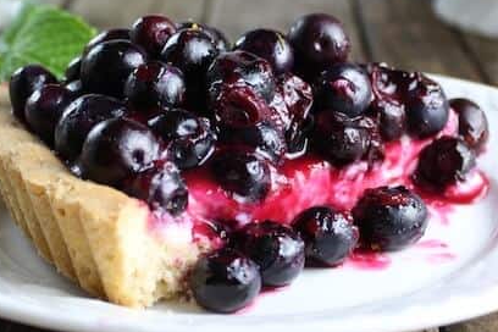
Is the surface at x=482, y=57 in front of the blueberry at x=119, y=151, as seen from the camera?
No
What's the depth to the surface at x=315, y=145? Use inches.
17.2in
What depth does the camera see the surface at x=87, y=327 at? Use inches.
15.2in
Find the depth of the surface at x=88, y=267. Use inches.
16.1in
